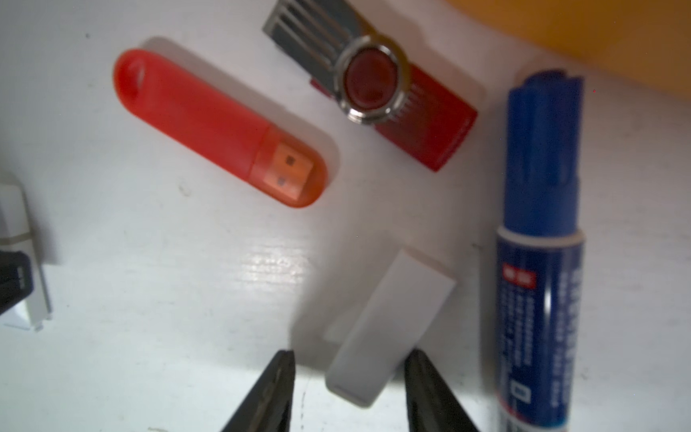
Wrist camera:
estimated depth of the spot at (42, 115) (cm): 8
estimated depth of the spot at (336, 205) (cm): 9
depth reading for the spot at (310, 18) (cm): 6
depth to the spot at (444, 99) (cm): 7
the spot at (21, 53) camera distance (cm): 8
